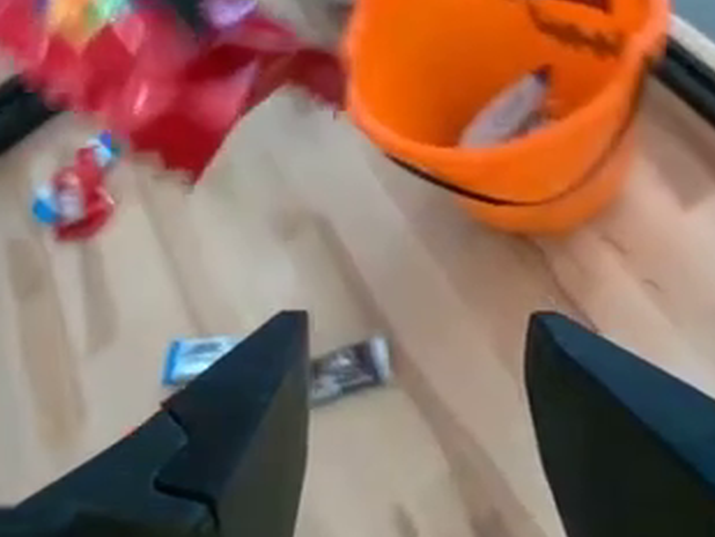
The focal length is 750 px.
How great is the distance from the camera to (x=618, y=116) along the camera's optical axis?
336 millimetres

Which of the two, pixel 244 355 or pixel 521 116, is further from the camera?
pixel 521 116

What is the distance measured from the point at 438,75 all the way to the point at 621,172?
0.409 ft

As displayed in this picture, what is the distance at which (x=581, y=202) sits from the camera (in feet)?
1.343

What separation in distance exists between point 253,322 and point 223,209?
0.351 ft

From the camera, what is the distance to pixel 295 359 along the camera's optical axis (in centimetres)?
9.3

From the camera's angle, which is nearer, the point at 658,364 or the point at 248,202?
the point at 658,364

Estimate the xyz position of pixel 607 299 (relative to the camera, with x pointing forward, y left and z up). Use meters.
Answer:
(0.426, -0.141, -0.017)

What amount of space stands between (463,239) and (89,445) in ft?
0.961

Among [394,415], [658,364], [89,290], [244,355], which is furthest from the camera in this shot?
[89,290]

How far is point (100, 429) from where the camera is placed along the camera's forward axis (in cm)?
53.1

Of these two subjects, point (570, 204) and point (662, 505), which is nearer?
point (662, 505)

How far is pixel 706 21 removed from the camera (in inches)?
57.38

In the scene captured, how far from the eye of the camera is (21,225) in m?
0.670

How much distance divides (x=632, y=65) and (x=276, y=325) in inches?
10.65

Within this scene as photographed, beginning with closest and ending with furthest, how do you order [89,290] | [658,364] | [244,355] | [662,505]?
[662,505]
[244,355]
[658,364]
[89,290]

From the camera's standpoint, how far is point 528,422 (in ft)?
1.357

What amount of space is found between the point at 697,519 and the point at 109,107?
0.080m

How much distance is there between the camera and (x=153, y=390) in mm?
528

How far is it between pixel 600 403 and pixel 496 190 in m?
0.299

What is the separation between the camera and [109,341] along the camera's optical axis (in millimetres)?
565

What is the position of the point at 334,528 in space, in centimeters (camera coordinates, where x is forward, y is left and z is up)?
(43.1, 1.3, -14.5)

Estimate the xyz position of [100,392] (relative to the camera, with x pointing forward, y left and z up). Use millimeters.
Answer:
(547, 183, -88)
